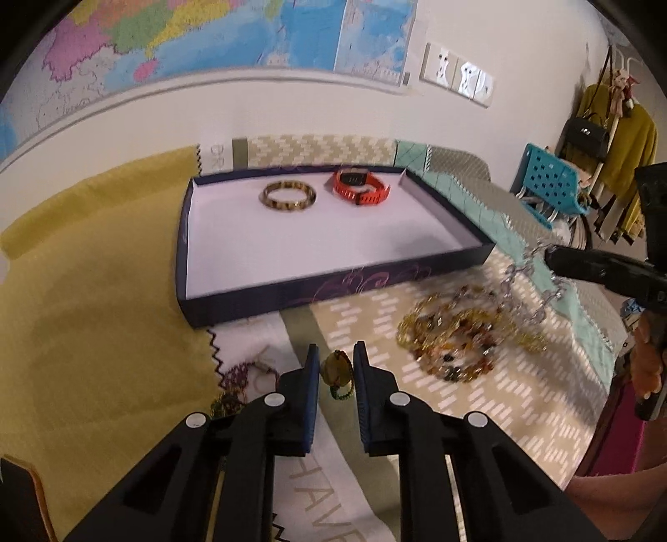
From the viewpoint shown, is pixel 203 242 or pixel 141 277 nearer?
pixel 141 277

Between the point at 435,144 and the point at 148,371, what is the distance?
0.61 metres

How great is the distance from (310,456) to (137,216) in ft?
1.01

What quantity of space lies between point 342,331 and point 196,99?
0.35 meters

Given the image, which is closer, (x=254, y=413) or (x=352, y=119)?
(x=254, y=413)

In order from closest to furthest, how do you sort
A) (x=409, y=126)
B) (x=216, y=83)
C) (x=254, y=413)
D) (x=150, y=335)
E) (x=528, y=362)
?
1. (x=254, y=413)
2. (x=150, y=335)
3. (x=528, y=362)
4. (x=216, y=83)
5. (x=409, y=126)

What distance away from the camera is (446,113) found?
0.42 m

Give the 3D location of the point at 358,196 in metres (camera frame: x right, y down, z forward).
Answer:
(0.028, -0.105, 0.280)

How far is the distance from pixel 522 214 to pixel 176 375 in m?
0.57

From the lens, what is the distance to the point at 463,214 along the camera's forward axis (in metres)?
0.27

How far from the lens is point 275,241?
224mm

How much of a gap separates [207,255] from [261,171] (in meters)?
0.13

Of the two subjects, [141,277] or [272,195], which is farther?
[272,195]

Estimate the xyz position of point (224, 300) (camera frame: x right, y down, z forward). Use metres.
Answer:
(-0.067, 0.008, 0.146)

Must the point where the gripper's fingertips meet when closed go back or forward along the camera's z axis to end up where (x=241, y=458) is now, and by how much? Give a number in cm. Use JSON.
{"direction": "back", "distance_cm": 7.7}

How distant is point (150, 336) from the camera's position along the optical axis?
0.467 feet

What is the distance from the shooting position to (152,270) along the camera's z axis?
0.594ft

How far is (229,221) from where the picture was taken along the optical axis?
0.770 feet

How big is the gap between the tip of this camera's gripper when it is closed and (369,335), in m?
0.05

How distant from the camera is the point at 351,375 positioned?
0.398ft

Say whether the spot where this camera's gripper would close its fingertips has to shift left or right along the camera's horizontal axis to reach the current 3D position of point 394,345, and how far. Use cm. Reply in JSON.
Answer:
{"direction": "right", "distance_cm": 4.3}

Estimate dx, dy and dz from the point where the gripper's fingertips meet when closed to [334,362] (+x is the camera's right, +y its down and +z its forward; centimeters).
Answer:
(0.0, 0.2, -0.8)

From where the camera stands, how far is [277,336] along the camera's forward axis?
0.537 feet

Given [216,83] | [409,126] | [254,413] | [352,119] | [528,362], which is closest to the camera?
[254,413]

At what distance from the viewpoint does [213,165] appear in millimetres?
304

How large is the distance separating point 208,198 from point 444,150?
0.49 meters

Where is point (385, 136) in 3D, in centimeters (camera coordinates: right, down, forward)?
(9.8, -28.7, 41.7)
